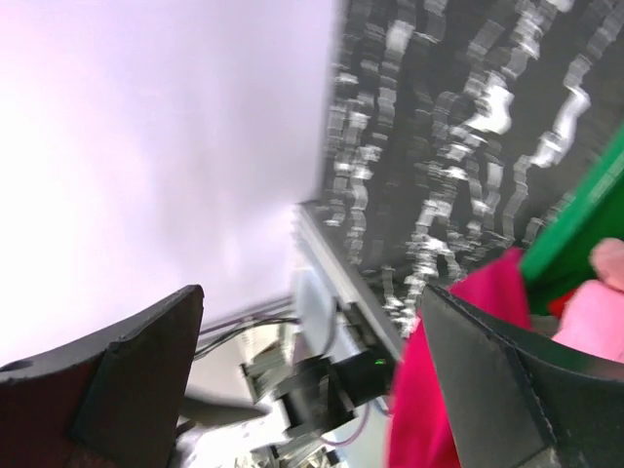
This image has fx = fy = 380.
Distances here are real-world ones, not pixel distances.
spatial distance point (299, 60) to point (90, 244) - 40 centimetres
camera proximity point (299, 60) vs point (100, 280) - Point (299, 60)
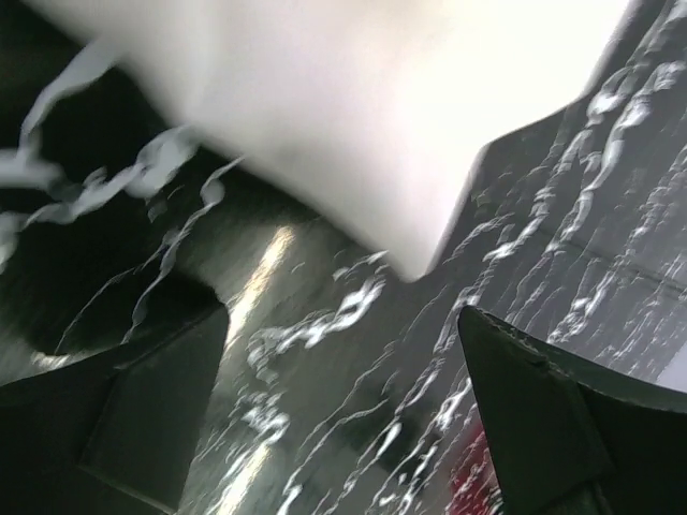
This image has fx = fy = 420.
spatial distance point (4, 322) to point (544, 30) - 23 centimetres
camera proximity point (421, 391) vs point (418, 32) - Point (418, 32)
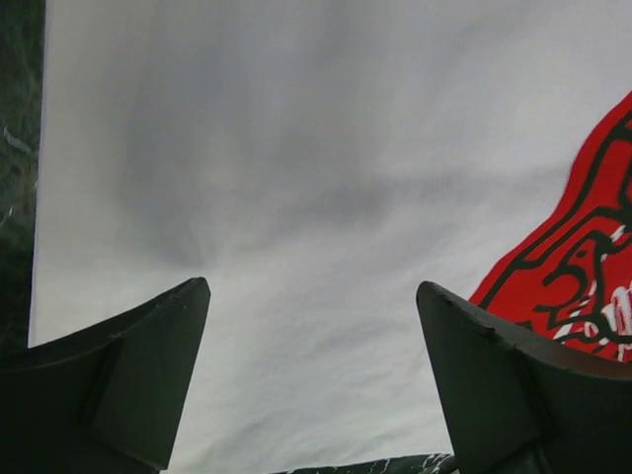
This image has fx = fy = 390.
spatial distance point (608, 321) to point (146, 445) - 33 centimetres
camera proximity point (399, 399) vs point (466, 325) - Point (466, 325)
